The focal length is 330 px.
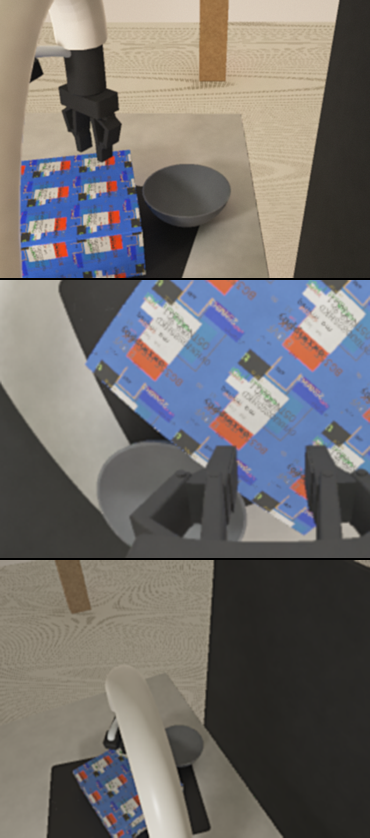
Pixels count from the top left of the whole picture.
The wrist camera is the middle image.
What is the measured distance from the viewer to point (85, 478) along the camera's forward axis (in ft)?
1.295

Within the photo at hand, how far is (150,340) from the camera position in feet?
0.712

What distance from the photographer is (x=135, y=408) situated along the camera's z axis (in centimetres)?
23.9

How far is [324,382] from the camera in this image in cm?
19.8

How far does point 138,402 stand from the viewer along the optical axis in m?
0.237

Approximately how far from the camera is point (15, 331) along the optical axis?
0.349 metres
